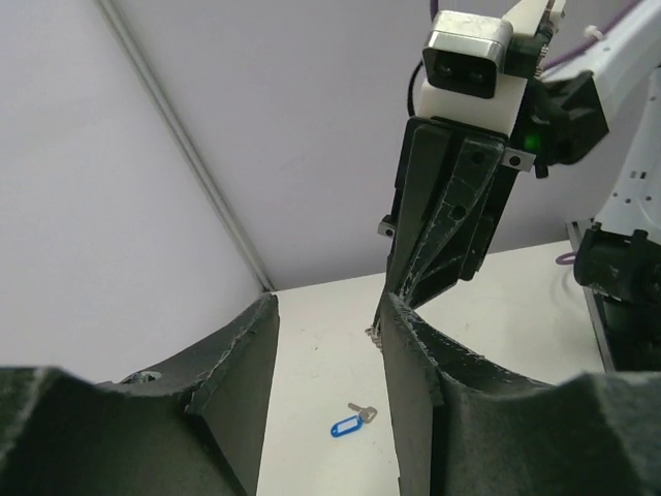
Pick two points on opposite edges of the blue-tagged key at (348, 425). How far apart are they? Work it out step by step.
Actual span ~ 4.8 cm
Edges: (330, 433), (362, 420)
Span in pixels = sqrt((362 - 330)**2 + (433 - 420)**2) = 35 px
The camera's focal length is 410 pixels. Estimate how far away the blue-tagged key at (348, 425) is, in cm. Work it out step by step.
Distance from the camera = focal length * actual span / span in pixels = 410 * 4.8 / 35 = 56.2 cm
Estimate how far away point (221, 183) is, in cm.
97.9
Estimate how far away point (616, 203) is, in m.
0.442
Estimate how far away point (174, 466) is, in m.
0.061
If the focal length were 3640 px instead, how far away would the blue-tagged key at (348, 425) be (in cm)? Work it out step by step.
Distance from the camera = focal length * actual span / span in pixels = 3640 * 4.8 / 35 = 499.2 cm
